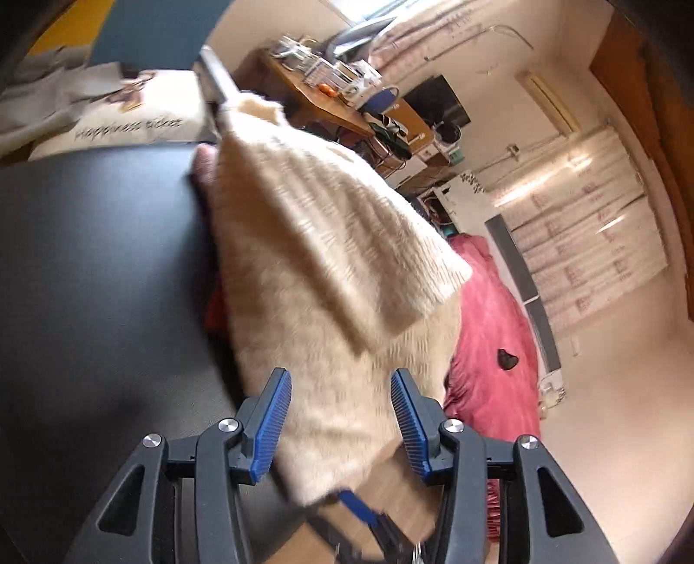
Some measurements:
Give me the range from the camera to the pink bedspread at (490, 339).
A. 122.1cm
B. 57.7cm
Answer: A.
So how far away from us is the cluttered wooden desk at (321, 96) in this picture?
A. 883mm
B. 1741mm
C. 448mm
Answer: A.
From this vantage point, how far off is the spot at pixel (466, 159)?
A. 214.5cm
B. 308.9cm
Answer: A.
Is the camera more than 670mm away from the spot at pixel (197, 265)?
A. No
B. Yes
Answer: A.
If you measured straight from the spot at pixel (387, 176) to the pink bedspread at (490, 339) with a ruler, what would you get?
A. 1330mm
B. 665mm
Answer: A.
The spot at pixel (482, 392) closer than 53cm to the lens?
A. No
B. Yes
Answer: A.
